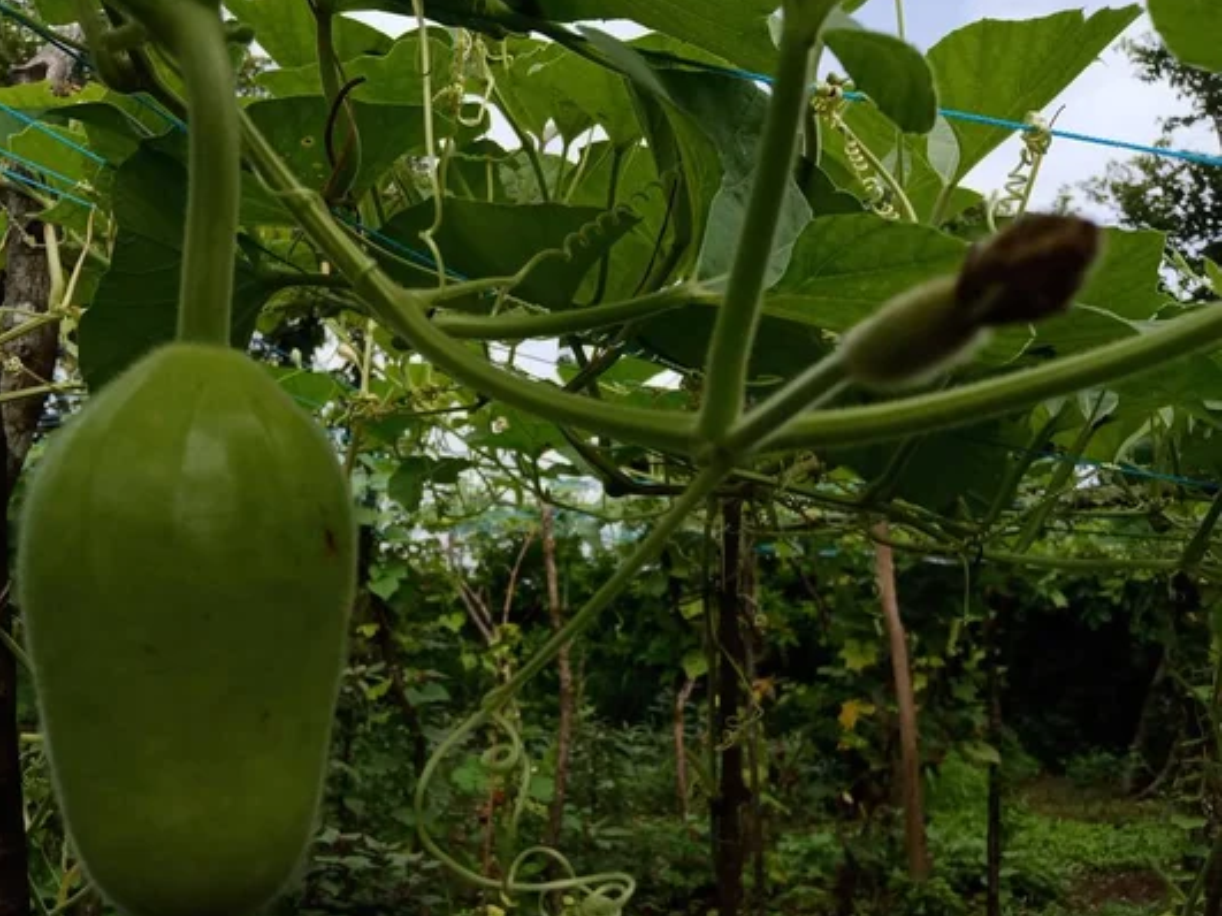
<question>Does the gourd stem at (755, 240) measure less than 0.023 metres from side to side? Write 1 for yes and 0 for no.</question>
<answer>1</answer>
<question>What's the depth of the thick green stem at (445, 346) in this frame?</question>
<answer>~0.747 metres</answer>
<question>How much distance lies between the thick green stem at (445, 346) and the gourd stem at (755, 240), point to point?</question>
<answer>~0.122 metres</answer>
